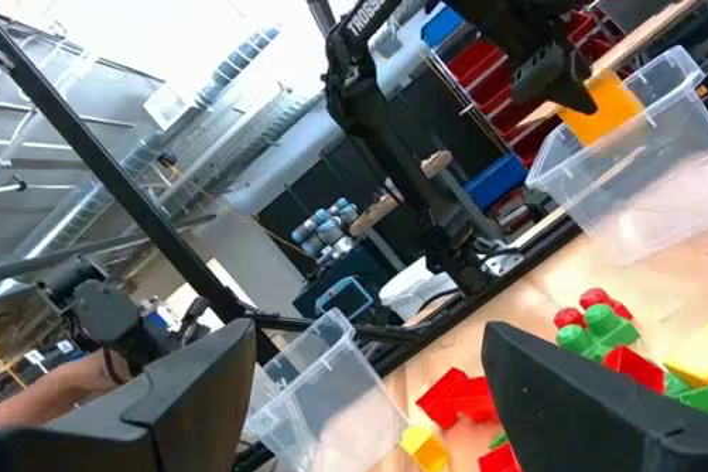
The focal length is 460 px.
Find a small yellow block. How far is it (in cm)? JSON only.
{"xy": [424, 447], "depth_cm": 46.3}
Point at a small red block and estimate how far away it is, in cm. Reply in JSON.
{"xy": [626, 361], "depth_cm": 29.4}
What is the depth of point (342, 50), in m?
0.654
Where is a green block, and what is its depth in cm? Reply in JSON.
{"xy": [614, 331], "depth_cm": 41.7}
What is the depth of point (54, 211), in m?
4.288
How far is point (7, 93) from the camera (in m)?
2.978
